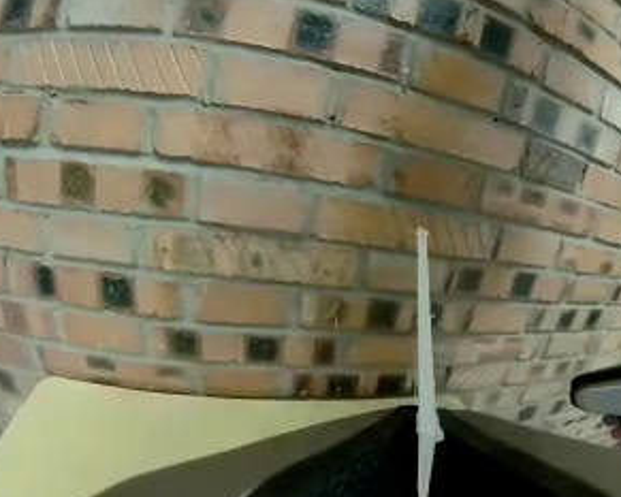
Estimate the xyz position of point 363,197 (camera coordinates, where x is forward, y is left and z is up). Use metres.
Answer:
(0.354, -0.057, 0.058)

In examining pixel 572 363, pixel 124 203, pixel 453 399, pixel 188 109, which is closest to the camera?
pixel 188 109

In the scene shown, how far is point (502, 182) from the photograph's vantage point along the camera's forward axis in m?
0.35

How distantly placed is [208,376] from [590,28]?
69.8 centimetres

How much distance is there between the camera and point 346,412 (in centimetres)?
41.7

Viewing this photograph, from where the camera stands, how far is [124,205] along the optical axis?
349 mm

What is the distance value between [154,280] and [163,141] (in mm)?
153

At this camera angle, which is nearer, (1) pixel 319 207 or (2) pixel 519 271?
(1) pixel 319 207

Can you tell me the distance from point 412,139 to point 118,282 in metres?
0.37

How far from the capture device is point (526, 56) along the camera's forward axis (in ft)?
0.96

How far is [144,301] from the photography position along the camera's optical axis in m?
0.39

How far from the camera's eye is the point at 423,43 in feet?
0.97

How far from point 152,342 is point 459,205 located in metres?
0.42

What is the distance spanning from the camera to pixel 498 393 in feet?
1.59

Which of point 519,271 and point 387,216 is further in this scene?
point 519,271

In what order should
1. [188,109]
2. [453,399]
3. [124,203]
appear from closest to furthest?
[188,109] < [124,203] < [453,399]

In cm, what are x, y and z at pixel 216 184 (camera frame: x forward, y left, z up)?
(34.6, 9.9, 6.6)

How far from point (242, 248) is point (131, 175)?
0.459ft

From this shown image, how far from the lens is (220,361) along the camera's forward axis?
0.42 metres

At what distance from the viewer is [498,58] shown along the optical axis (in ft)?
0.97

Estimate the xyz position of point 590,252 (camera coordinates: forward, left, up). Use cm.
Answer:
(39.3, -44.8, -0.4)

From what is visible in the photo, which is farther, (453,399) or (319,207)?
(453,399)

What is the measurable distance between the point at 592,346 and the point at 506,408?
22.8 cm
